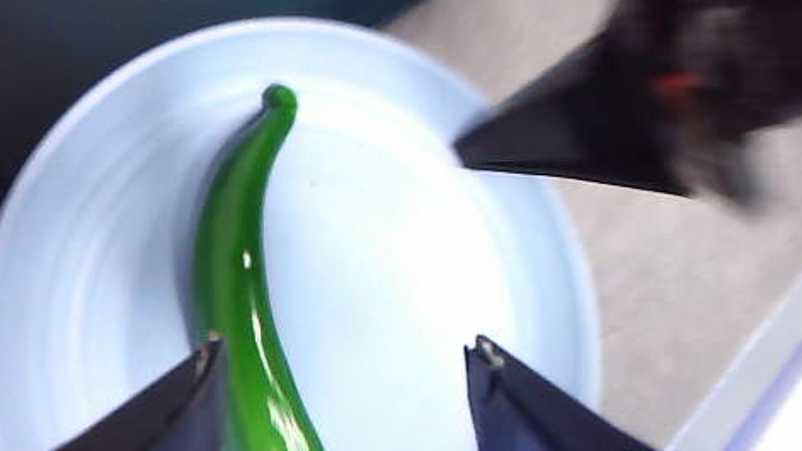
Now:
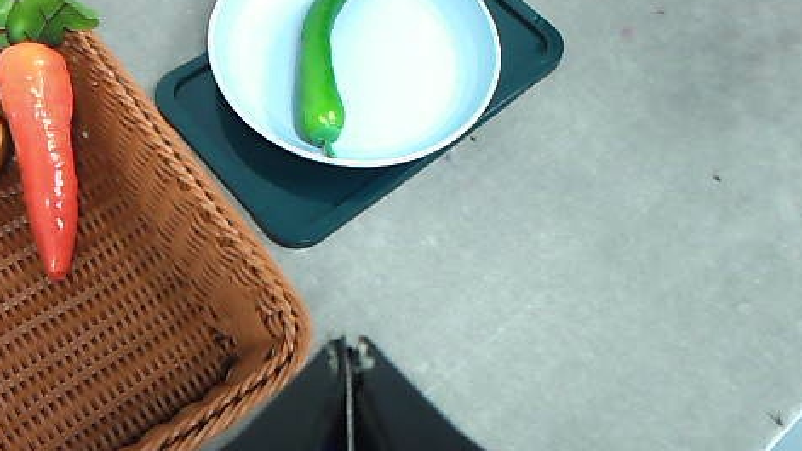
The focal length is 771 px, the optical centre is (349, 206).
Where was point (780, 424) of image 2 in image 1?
out of view
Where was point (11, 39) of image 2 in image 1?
out of view
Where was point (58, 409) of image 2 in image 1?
out of view
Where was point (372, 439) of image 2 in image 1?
on the gripper
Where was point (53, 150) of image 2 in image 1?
out of view
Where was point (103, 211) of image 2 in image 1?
out of view
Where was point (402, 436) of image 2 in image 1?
on the gripper
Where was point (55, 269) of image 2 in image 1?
out of view
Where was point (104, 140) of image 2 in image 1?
out of view
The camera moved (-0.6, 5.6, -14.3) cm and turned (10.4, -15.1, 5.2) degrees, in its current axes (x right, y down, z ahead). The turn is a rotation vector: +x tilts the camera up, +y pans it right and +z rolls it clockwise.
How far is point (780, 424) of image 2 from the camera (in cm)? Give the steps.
Same point in image 1: out of view, so can't triangulate
Depth ≈ 43.3 cm
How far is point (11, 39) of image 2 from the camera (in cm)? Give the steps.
Same point in image 1: out of view, so can't triangulate
Depth ≈ 46.7 cm
